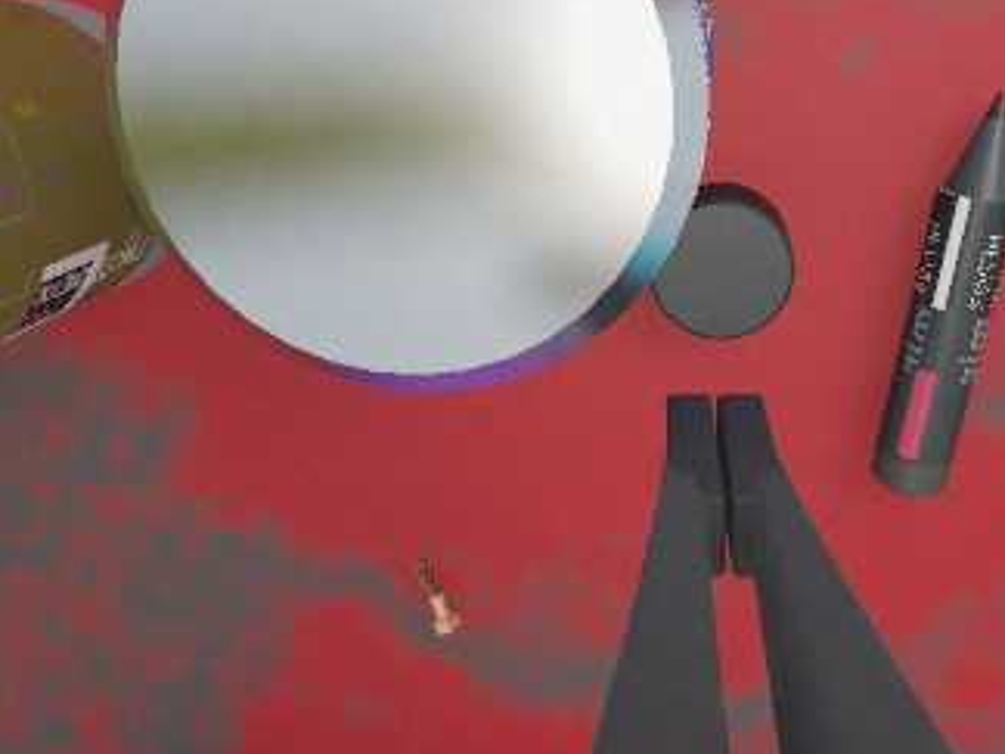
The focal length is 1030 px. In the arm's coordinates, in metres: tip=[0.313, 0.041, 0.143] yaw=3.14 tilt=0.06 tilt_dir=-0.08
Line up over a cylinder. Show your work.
Cylinder: at (727, 265)
Where the gripper would land: (715, 287)
Error right in the image ≈ 0.002 m
Error up in the image ≈ 0.005 m
Image right, in the arm's axes = (cos(yaw), sin(yaw)) = (cos(3.14), sin(3.14)) = (-1.000, 0.002)
Image up, in the arm's axes = (-sin(yaw), cos(yaw)) = (-0.002, -1.000)
Move = error right × image right + error up × image up = 0.002 × (-1.000, 0.002) + 0.005 × (-0.002, -1.000) = (-0.002, -0.005) m
Goal = tip + move = (0.313, 0.041) + (-0.002, -0.005) = (0.311, 0.036) m
Distance to move = √((-0.002)² + (-0.005)²) = 0.005 m
Already lined up (within 0.02 m)? 0.005 < 0.02, so yes
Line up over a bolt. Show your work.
Bolt: at (435, 597)
Where the gripper would land: (715, 287)
Error right in the image ≈ -0.071 m
Error up in the image ≈ -0.086 m
Image right, in the arm's axes = (cos(yaw), sin(yaw)) = (cos(3.14), sin(3.14)) = (-1.000, 0.002)
Image up, in the arm's axes = (-sin(yaw), cos(yaw)) = (-0.002, -1.000)
Move = error right × image right + error up × image up = -0.071 × (-1.000, 0.002) + (-0.086) × (-0.002, -1.000) = (0.071, 0.086) m
Goal = tip + move = (0.313, 0.041) + (0.071, 0.086) = (0.384, 0.127) m
Distance to move = √(0.071² + 0.086²) = 0.112 m
Already lined up (within 0.02 m)? 0.112 ≥ 0.02, so no
